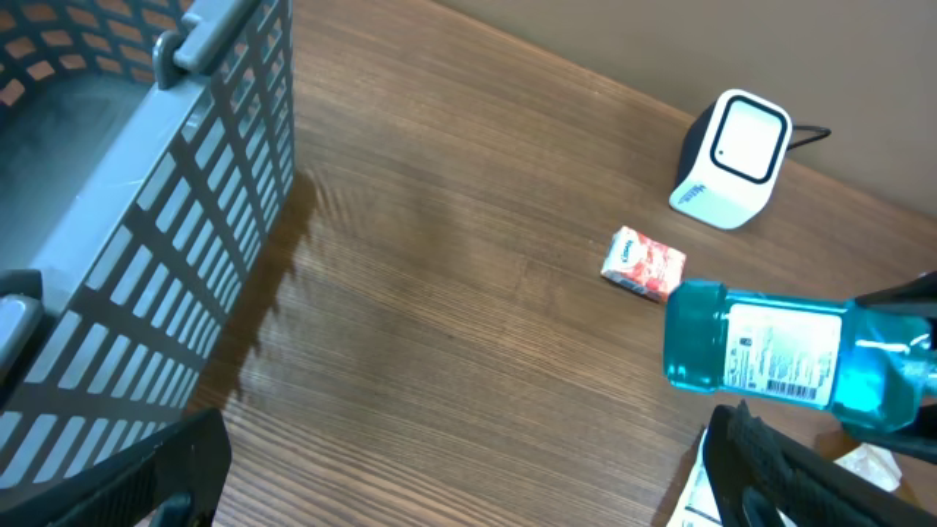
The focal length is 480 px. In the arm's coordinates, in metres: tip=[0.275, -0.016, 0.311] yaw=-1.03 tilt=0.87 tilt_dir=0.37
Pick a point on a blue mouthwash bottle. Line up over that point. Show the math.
Blue mouthwash bottle: at (835, 357)
Going straight down, the gripper lands at: (389, 454)
Error right in the picture ≈ 0.238 m
Error up in the picture ≈ 0.049 m
Picture right, in the arm's axes = (cos(yaw), sin(yaw)) = (cos(-1.03), sin(-1.03)) = (0.515, -0.857)
Picture up, in the arm's axes = (-sin(yaw), cos(yaw)) = (0.857, 0.515)
Move = error right · picture right + error up · picture up = 0.238 · (0.515, -0.857) + 0.049 · (0.857, 0.515) = (0.165, -0.179) m
New position = tip + move = (0.275, -0.016) + (0.165, -0.179) = (0.440, -0.195) m
Length of the move = √(0.165² + (-0.179)²) = 0.243 m
Lined up before moving (within 0.02 m)? 0.243 ≥ 0.02, so no
